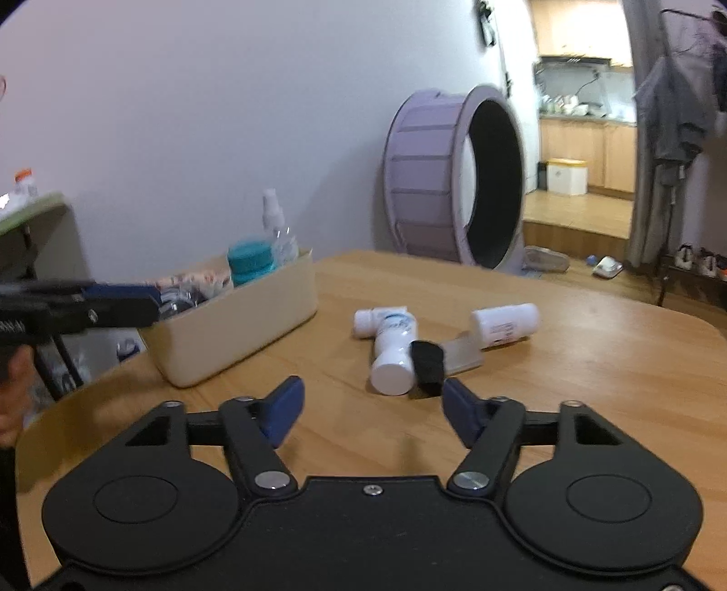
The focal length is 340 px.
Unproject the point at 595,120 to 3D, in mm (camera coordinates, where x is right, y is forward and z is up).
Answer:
(2135, 2363, 1734)

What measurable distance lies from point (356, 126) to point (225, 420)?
1250 millimetres

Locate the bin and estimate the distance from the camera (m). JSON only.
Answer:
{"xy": [241, 325], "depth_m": 0.292}

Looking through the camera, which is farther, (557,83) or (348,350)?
(557,83)

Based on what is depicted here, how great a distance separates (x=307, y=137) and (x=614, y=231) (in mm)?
1815

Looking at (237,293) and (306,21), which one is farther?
(306,21)

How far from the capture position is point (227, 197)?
85.8 cm

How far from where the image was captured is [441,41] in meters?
1.358

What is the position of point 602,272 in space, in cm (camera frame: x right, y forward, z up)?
(121.9, 149.0, 15.9)

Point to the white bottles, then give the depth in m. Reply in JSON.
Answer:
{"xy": [393, 339], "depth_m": 0.261}

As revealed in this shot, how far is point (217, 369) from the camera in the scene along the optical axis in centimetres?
28.5

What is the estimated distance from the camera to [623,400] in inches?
7.72

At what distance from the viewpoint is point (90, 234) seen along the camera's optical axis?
0.587m

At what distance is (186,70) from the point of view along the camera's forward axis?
63.3 cm

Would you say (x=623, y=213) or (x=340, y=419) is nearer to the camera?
(x=340, y=419)

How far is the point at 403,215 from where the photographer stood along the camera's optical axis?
1.160 m

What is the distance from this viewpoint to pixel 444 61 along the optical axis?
4.647 feet

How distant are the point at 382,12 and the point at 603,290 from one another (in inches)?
63.69

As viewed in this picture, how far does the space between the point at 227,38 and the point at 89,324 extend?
0.963 meters
